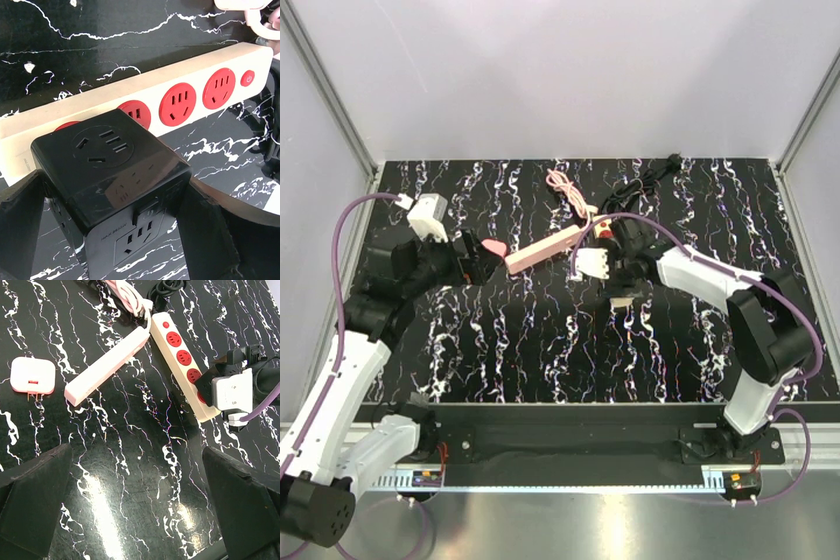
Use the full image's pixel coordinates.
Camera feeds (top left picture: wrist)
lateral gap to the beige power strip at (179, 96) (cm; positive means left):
-5.6
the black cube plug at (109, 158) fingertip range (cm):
4.3
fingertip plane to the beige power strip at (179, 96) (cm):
6.2
